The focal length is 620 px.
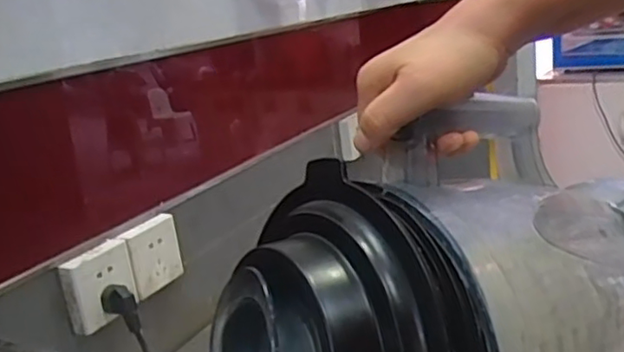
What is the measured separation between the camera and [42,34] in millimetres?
1470

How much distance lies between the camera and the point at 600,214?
47.6 centimetres

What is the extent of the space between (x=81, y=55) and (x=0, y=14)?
1.121 ft

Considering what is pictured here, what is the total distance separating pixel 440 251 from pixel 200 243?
0.734m

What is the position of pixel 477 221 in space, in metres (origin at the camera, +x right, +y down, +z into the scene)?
(0.087, 0.024, 0.325)

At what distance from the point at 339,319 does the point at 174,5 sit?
1392 mm

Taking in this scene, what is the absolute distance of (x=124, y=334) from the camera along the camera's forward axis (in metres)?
0.800

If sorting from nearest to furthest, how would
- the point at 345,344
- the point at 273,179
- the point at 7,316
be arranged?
the point at 345,344 < the point at 7,316 < the point at 273,179

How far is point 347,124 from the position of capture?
4.666 feet

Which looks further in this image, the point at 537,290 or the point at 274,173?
the point at 274,173

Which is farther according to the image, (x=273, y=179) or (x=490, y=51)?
(x=273, y=179)

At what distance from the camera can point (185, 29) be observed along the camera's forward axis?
5.526ft

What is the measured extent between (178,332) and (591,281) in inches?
28.78

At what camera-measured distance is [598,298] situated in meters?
0.349

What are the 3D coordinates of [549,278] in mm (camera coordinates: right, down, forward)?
(125, 54, 328)

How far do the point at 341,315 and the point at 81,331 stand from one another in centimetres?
55.9

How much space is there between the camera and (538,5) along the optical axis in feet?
1.143

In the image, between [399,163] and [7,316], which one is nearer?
[399,163]

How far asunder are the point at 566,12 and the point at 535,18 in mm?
21

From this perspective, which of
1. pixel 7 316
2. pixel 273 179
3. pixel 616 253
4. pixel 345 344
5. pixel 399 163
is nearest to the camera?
pixel 345 344

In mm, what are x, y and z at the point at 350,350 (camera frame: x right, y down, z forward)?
(19, 84, 304)

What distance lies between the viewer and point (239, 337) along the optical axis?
1.070 feet

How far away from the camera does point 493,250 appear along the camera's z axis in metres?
0.309
